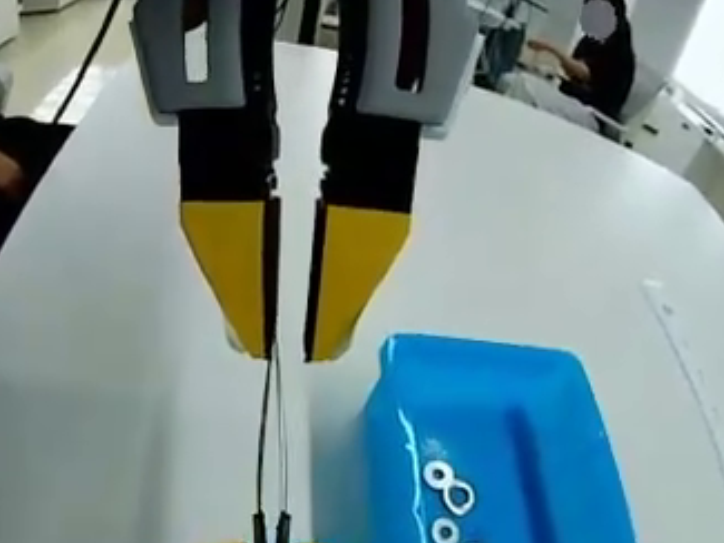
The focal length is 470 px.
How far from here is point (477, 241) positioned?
1.281 feet

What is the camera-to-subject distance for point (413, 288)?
0.321 metres

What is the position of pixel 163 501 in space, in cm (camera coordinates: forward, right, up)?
(17.3, -8.4, -9.9)

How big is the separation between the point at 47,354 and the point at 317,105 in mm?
392

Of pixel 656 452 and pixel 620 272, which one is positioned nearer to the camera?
pixel 656 452

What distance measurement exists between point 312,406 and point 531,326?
0.604ft

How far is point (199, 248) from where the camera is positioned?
0.110 m

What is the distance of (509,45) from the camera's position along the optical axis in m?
2.169

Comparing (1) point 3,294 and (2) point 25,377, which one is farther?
(1) point 3,294

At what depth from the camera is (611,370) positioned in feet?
1.088

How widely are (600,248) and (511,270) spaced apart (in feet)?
0.543

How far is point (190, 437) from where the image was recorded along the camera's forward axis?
7.86 inches

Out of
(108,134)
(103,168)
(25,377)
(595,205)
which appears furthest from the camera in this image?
(595,205)

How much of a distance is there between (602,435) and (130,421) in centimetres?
23.5

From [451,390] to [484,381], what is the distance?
0.75 inches

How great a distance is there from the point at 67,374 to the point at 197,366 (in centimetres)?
6.9

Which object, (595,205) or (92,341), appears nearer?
(92,341)

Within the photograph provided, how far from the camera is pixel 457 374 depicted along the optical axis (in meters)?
0.234

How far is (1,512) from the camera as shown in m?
0.138

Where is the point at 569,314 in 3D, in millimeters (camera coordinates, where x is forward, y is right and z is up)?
(361, 172, -30)

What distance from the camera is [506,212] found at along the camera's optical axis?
0.445 m

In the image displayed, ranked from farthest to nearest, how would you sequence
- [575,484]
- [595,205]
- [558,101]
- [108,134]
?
[558,101] > [595,205] > [108,134] > [575,484]

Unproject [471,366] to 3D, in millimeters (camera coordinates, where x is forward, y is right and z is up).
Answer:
(230, 56, -46)
